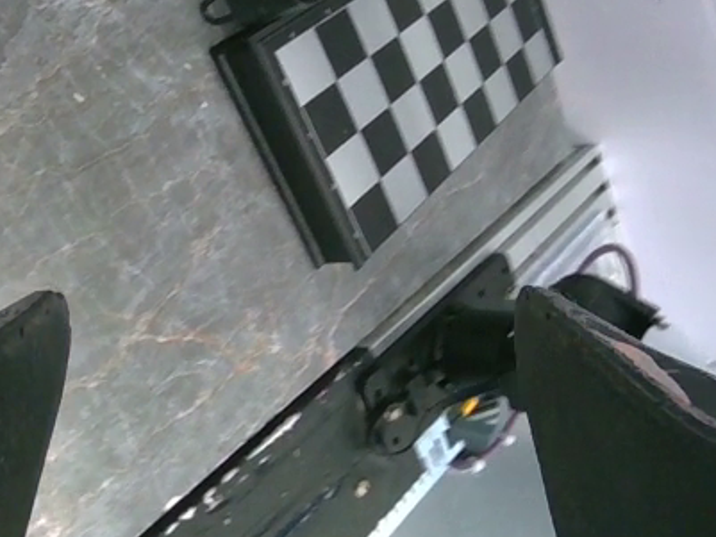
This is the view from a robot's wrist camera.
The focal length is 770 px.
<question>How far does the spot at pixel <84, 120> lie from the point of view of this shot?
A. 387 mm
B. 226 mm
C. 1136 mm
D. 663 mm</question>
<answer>A. 387 mm</answer>
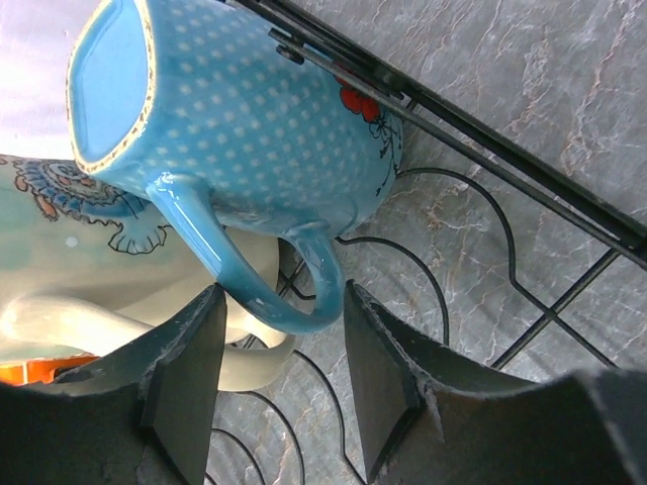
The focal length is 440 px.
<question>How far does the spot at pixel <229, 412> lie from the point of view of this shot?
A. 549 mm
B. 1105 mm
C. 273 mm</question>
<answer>C. 273 mm</answer>
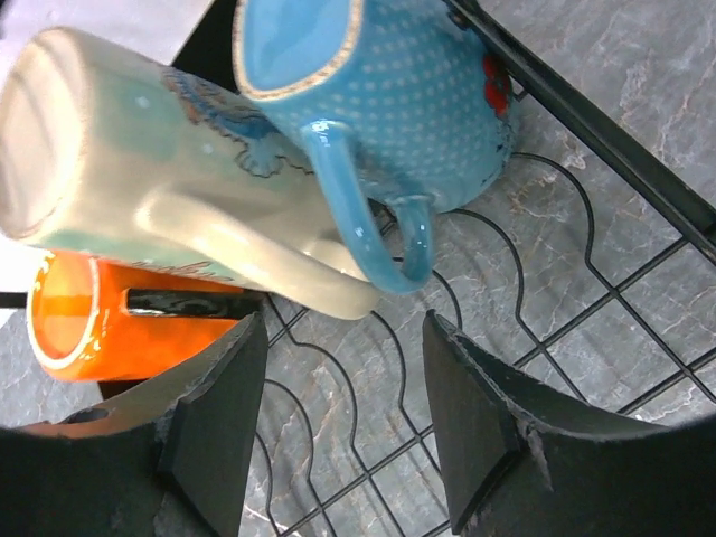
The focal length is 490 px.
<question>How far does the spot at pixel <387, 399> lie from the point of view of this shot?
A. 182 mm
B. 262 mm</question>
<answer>B. 262 mm</answer>
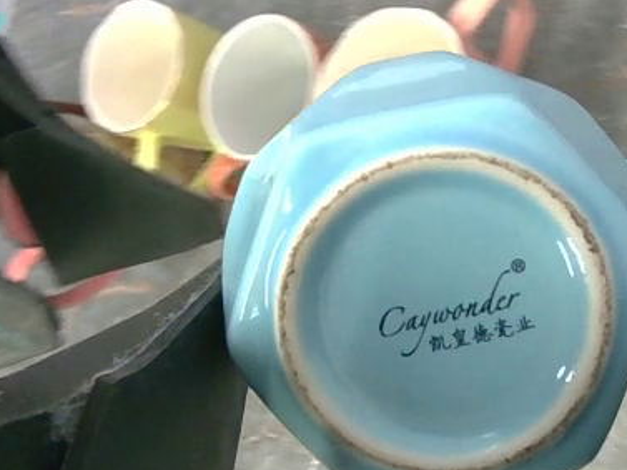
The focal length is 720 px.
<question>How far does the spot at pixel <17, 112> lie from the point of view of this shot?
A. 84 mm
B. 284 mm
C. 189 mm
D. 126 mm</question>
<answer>B. 284 mm</answer>
